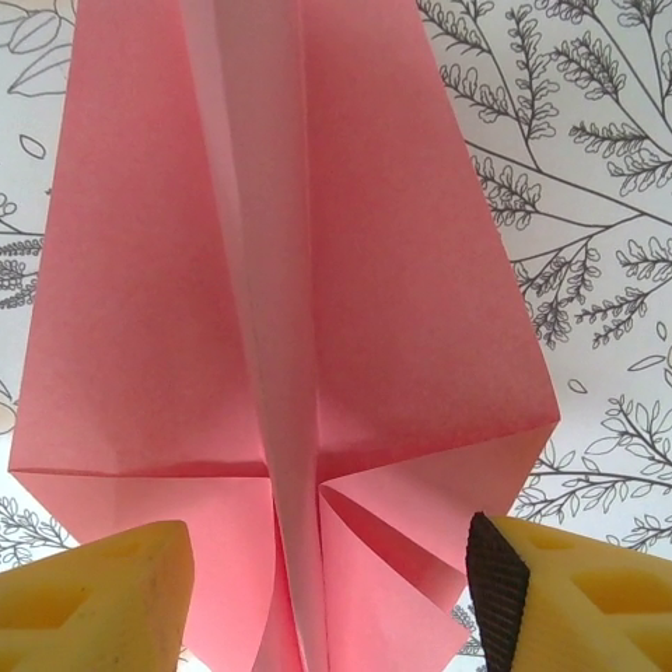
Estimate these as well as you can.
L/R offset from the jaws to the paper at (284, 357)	left by 9 millimetres
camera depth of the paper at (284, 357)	103 millimetres
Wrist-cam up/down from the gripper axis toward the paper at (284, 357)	up
